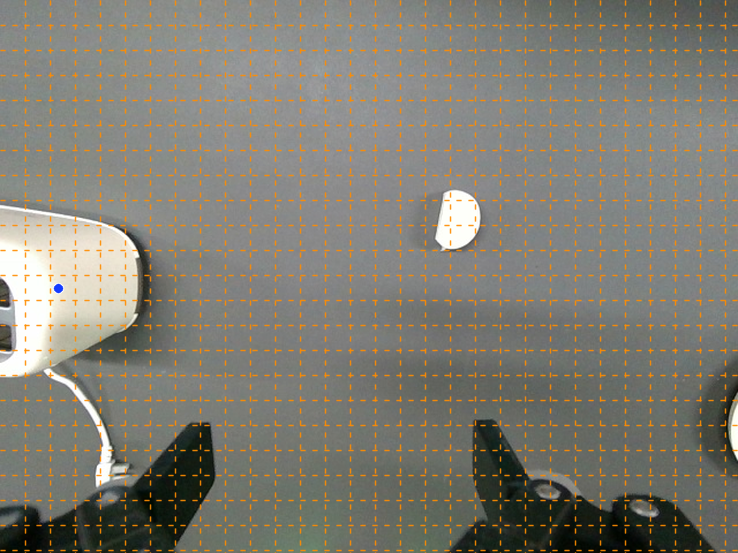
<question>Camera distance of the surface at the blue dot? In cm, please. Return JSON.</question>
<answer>{"value_cm": 39.3}</answer>
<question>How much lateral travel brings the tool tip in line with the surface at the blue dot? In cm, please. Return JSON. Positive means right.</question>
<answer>{"right_cm": -26.9}</answer>
